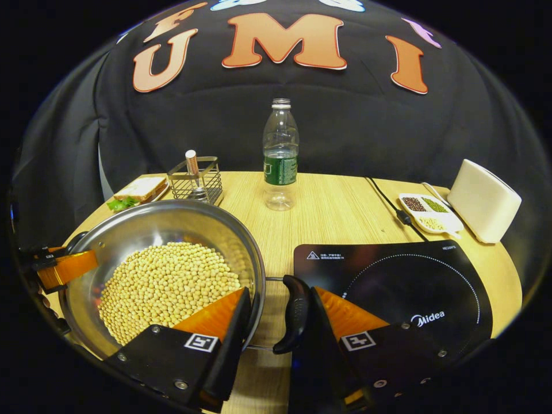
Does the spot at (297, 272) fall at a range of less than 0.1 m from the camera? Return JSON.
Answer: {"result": false}
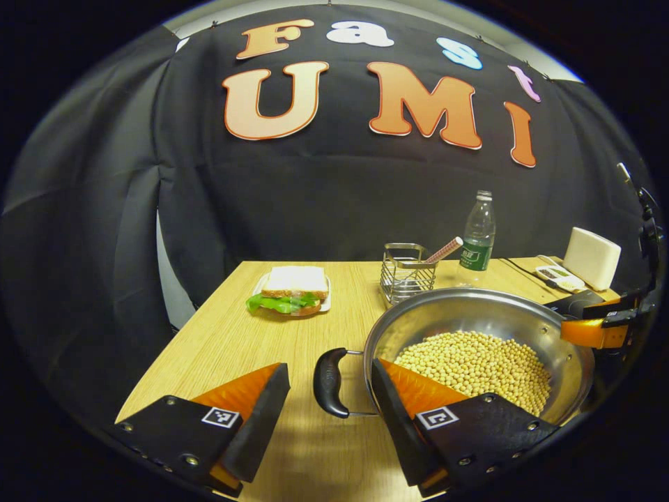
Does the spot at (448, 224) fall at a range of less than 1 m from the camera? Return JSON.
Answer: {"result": true}
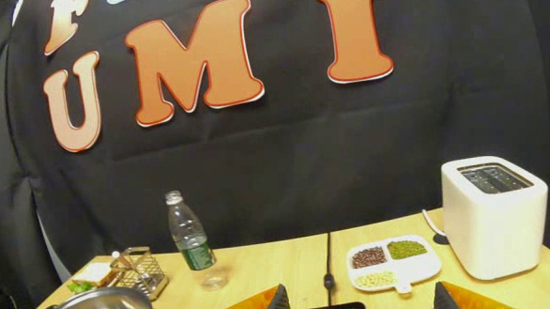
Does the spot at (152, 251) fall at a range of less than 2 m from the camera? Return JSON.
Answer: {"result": true}
